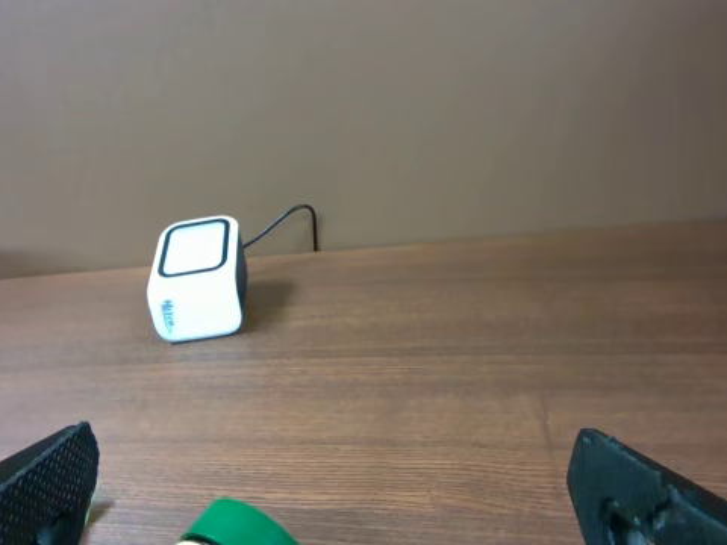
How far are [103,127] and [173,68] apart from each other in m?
0.12

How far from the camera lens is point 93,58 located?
0.55 meters

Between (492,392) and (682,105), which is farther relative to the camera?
(682,105)

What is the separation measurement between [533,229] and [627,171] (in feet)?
0.38

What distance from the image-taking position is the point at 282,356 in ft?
1.46

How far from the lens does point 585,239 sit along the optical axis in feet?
1.90

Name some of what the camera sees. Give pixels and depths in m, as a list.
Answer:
- scanner [199, 280]: 0.469 m

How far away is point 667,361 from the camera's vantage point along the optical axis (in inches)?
15.10

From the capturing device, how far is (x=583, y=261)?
1.758 feet

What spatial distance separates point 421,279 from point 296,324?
0.488ft

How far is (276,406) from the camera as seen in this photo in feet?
1.27

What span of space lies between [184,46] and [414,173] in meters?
0.30

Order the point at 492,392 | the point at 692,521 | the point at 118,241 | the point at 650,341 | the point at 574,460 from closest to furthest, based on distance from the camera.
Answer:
the point at 692,521
the point at 574,460
the point at 492,392
the point at 650,341
the point at 118,241

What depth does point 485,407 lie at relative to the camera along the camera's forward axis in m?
0.36

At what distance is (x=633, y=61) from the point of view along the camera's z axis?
20.26 inches

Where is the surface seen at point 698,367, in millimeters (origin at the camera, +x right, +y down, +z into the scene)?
(245, 69, 373)

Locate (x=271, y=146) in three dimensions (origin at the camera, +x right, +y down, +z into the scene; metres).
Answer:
(-0.110, -0.152, 0.584)

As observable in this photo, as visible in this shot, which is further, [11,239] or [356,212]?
[11,239]
